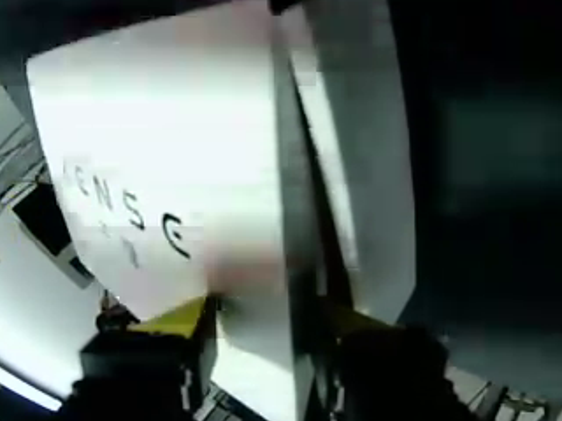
The photo places the box at x=181, y=148 at a depth of 9.5 centimeters.
The point at x=108, y=102 sits 11.3 centimeters from the camera.
From the viewpoint of this photo, the point at x=23, y=86 is 40.5 centimeters away.
The distance from the camera to the point at x=194, y=220 is 10.8 centimeters.
In this image, the depth of the point at x=192, y=267 is roughly 12.3 centimeters.
Of the two, the point at x=274, y=407 and the point at x=471, y=74, the farther is the point at x=274, y=407.
Relative to the camera, the point at x=266, y=385 sits at a depth of 13.4 centimeters.
